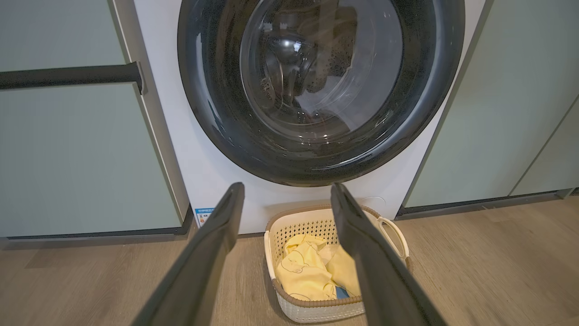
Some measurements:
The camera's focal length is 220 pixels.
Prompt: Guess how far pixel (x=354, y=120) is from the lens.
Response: 484 millimetres

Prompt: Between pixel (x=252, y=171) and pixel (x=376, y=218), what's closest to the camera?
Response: pixel (x=252, y=171)

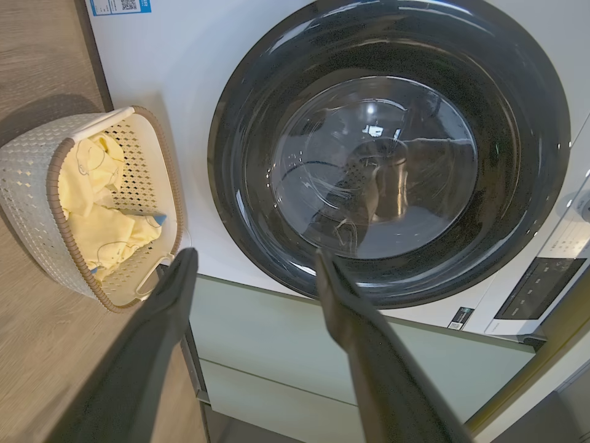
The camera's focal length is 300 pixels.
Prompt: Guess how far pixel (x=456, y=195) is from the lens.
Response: 482 millimetres

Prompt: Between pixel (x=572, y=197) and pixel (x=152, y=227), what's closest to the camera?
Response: pixel (x=572, y=197)

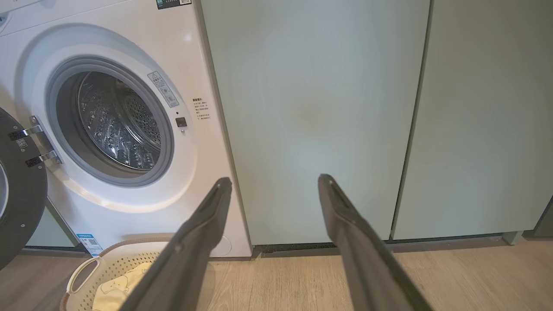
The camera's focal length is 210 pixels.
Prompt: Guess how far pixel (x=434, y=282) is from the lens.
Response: 574 millimetres

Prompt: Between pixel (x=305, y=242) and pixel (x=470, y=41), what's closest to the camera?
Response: pixel (x=470, y=41)

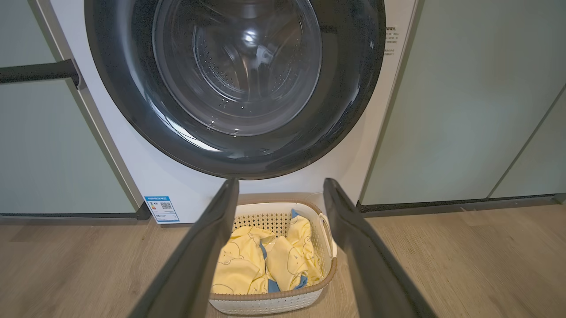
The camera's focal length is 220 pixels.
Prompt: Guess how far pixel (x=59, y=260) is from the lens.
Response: 594 millimetres

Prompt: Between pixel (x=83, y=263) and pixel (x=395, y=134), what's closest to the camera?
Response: pixel (x=395, y=134)

